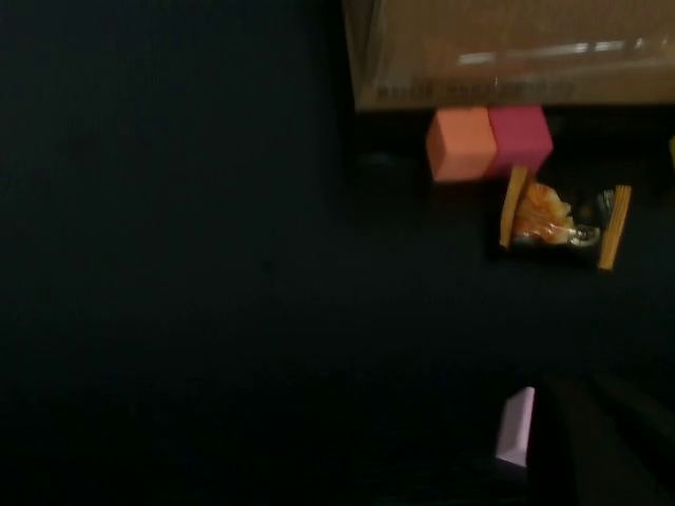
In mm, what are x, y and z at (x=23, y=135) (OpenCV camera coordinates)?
(-208, -85, 432)

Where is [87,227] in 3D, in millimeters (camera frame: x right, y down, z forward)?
(-156, -21, 406)

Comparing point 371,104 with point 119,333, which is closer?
point 119,333

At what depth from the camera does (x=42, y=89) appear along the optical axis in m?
0.45

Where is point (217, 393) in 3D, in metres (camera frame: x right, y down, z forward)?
(-0.066, 0.076, 0.367)

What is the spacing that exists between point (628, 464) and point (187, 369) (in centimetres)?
31.6

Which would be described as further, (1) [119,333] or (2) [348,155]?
(2) [348,155]

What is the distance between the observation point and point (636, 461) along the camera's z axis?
0.08 metres

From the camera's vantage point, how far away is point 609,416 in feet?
0.31

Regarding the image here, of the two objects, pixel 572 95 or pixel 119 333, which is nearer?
pixel 119 333

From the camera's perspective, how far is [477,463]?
36.4 centimetres

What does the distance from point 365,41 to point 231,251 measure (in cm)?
16.1

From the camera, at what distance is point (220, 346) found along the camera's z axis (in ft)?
1.24

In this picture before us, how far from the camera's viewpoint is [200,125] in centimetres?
45.0

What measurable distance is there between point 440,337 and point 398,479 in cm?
8.9

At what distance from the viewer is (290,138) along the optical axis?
0.45m

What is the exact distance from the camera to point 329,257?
0.41m

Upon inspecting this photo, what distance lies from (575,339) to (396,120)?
0.20 meters

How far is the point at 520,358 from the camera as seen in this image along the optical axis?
1.295ft

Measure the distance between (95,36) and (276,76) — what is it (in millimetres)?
138

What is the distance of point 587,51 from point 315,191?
0.672 ft
